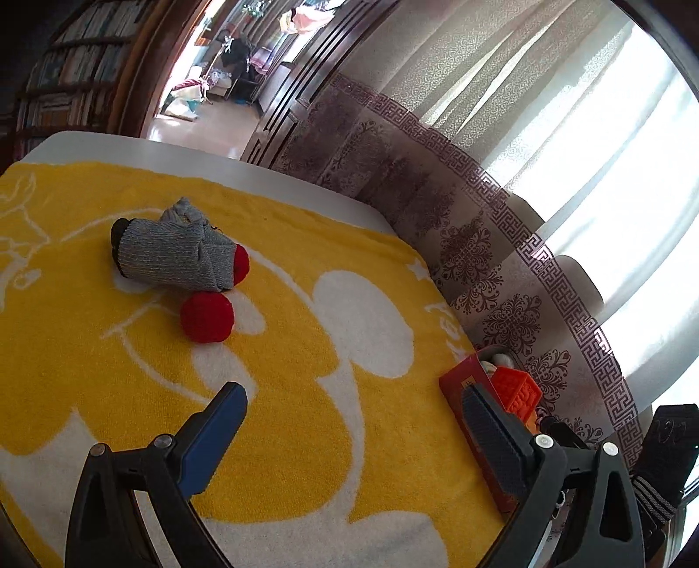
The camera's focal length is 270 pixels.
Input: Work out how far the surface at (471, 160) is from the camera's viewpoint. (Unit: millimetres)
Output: It's about 426 mm away.
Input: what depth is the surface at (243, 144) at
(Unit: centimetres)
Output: About 217.2 cm.
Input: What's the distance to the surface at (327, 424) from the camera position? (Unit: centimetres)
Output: Estimated at 19.4 cm.
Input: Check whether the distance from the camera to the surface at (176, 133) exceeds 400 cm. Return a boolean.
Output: false
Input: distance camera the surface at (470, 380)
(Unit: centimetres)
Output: It's about 28.0 cm away.
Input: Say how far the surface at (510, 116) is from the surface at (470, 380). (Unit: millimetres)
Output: It's about 503 mm.
